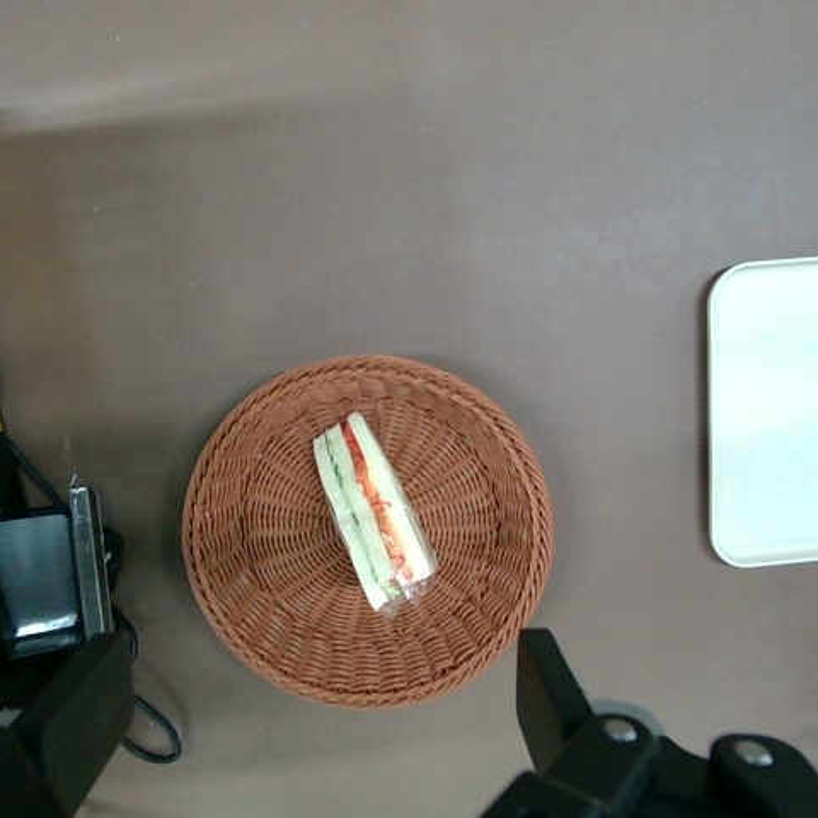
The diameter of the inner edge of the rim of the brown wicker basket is 28 centimeters.
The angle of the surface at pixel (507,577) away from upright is 31 deg.
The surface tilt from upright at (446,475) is 87 deg.
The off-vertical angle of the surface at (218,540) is 33 deg.
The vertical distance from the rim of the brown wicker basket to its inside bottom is 4 centimeters.
